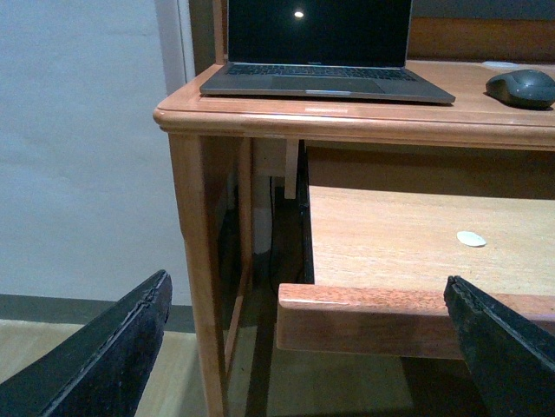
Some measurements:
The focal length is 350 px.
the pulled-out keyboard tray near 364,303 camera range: 217 mm
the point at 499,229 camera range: 327 mm
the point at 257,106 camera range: 368 mm
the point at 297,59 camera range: 562 mm
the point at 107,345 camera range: 69 mm
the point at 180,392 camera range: 824 mm
